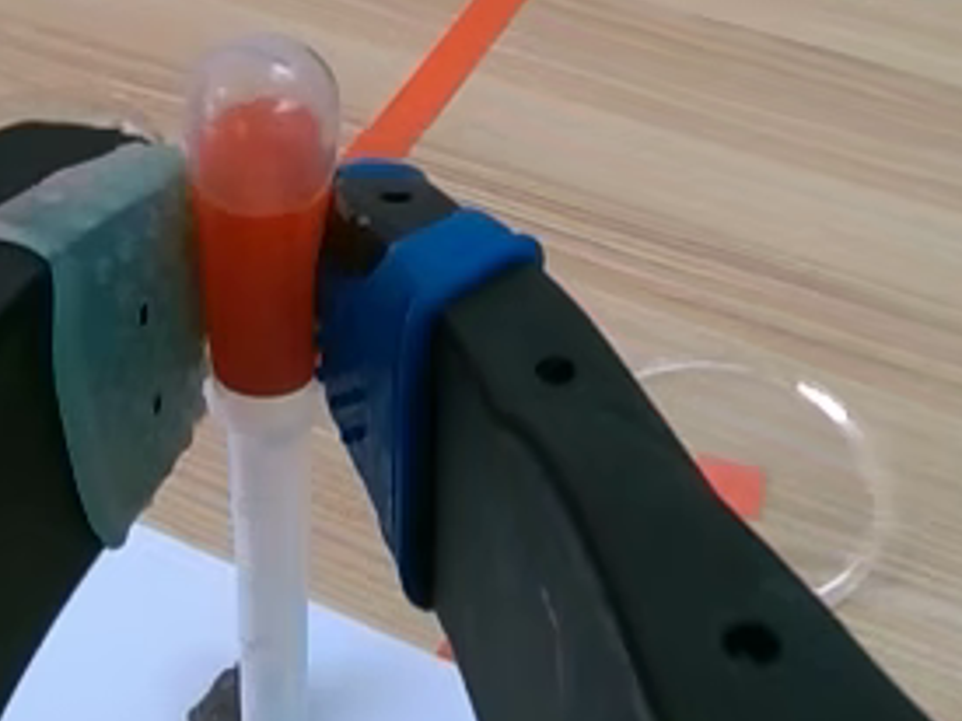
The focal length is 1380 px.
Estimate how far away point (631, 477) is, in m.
0.07
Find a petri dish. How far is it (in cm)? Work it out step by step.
Pixel: (781, 449)
Opposite edges: (722, 361), (870, 573)
Size in the image = sqrt((870 - 722)^2 + (573 - 361)^2) = 259 px
True size ≈ 8.0 cm
Depth = focal length * true size / size in the image = 1380 * 8.0 / 259 = 42.6 cm
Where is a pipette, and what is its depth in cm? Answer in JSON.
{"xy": [264, 341], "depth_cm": 11.3}
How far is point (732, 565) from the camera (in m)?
0.07
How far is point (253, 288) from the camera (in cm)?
11.0
